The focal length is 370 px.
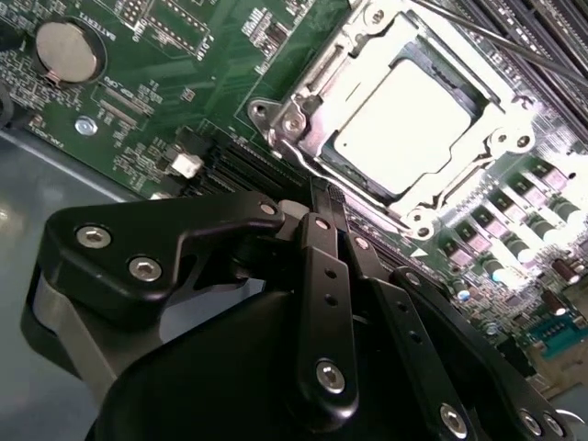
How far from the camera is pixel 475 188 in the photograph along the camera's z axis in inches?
6.36

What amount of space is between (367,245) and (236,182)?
6.2 cm

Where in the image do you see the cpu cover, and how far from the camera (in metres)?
(322, 87), 0.132 metres

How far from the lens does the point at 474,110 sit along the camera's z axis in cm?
14.0

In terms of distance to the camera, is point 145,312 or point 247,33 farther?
point 247,33

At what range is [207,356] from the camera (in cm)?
6.6

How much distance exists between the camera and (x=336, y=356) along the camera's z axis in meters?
0.070

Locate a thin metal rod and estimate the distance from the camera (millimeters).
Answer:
(514, 47), 131 millimeters

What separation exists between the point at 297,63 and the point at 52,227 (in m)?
0.099

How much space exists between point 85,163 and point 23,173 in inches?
0.88

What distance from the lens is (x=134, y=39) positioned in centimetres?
12.9

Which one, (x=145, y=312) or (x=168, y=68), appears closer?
(x=145, y=312)

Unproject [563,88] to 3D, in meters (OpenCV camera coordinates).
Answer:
(0.104, -0.050, 0.138)

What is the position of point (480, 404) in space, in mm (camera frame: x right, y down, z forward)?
(45, 45, 87)

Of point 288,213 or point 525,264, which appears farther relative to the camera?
point 525,264

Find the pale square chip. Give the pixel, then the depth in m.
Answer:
[404,120], 0.138 m

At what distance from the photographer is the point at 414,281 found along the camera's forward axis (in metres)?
0.119

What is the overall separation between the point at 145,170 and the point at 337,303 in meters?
0.109

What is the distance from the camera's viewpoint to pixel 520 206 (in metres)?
0.163

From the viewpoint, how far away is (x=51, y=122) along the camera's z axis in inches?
5.64
